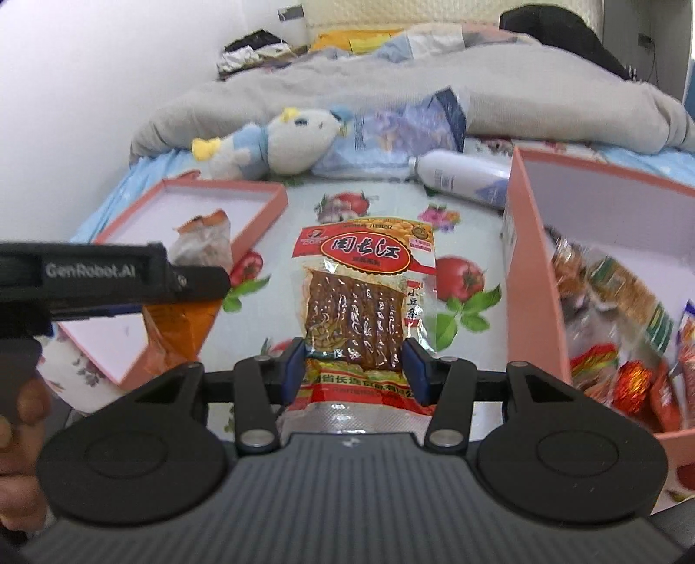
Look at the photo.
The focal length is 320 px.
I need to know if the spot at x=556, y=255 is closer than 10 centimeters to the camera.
No.
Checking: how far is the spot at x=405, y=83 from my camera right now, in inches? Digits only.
23.6
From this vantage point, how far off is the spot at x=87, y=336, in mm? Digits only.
322
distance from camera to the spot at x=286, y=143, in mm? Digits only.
460
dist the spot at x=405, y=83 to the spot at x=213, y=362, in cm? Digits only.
63.2
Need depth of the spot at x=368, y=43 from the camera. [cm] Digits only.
129.4
